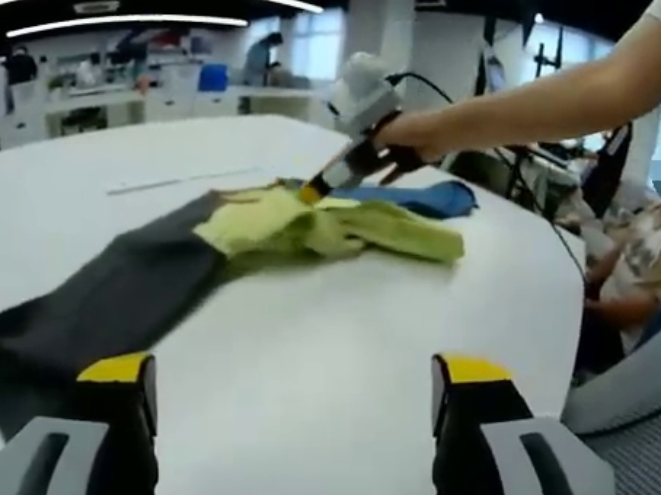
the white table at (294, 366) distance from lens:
0.202 metres.
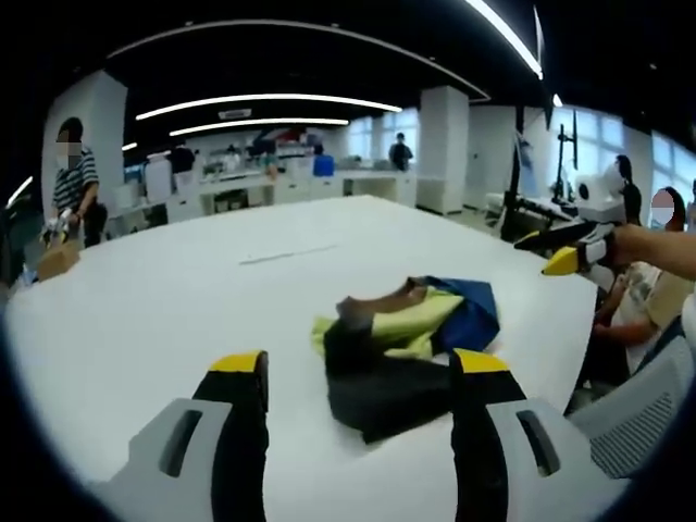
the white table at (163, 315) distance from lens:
0.281 metres.
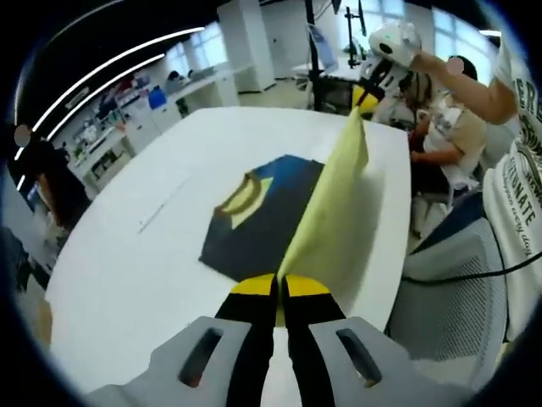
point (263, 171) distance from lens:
0.444 metres.
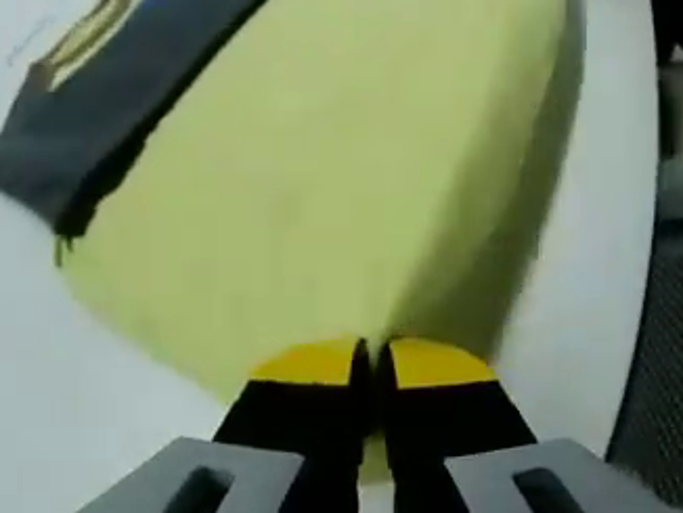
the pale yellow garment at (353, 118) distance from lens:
0.214 metres.
